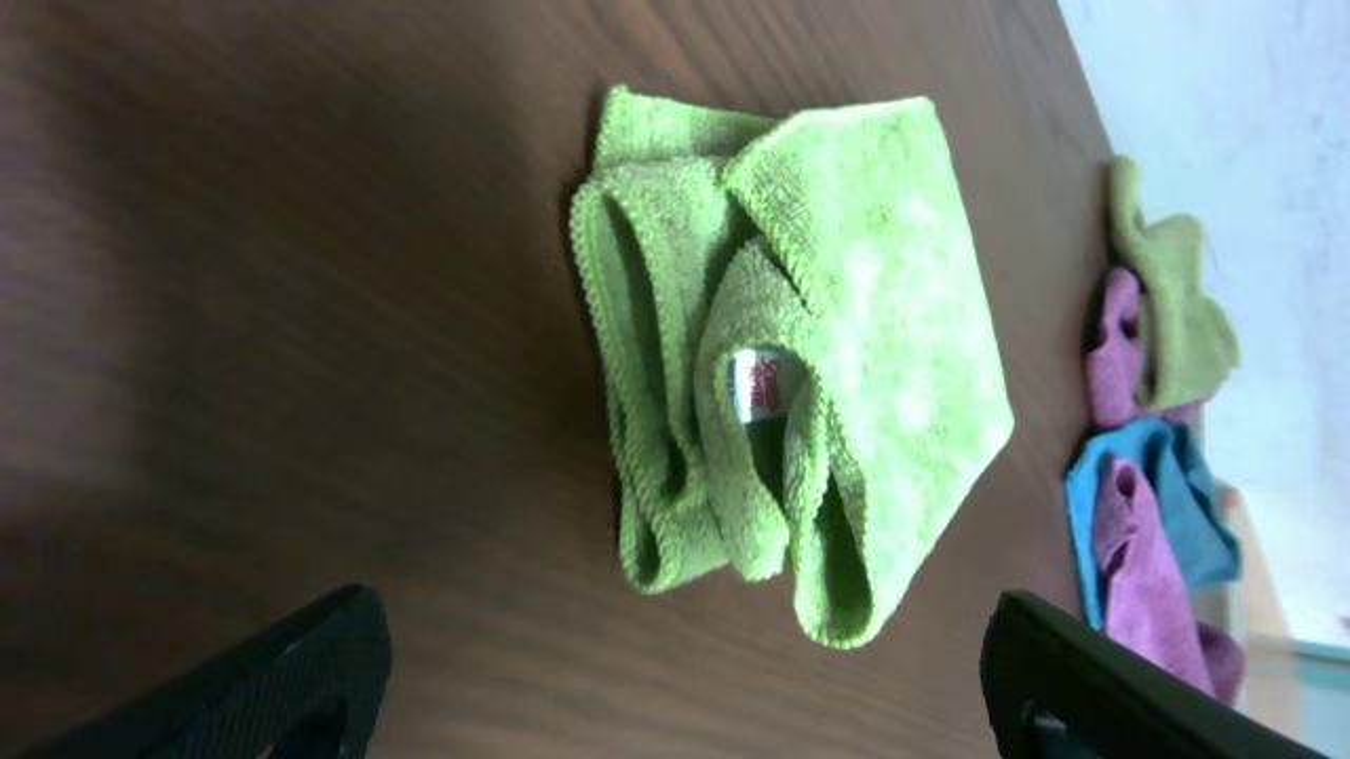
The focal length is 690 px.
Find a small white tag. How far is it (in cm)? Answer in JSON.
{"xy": [766, 367], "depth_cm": 15.0}
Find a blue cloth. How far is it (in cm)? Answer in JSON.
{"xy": [1154, 443], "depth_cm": 50.2}
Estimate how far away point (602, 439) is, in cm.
16.2
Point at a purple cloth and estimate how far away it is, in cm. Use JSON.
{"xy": [1150, 618], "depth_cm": 45.9}
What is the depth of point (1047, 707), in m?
0.08
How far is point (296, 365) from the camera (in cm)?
11.5
